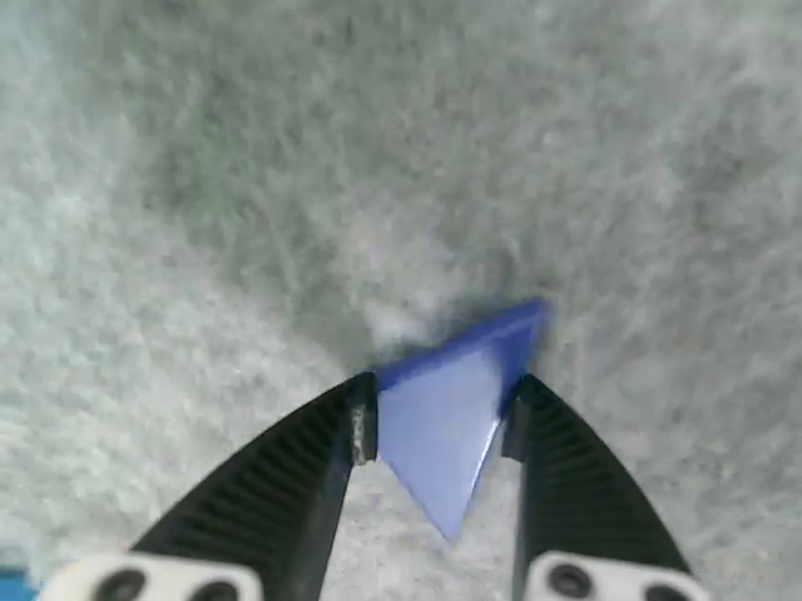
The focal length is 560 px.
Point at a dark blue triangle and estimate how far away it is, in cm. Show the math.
Position in the image: (471, 363)
Edges: (377, 370), (500, 422)
Span in the image = √((500 − 377)² + (422 − 370)²) = 134 px
True span ≈ 2.9 cm
Depth = focal length × true span ÷ span in the image = 560 × 2.9 ÷ 134 = 12.1 cm
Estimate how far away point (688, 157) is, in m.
0.103
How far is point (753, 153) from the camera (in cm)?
10.3
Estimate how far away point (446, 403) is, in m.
0.122
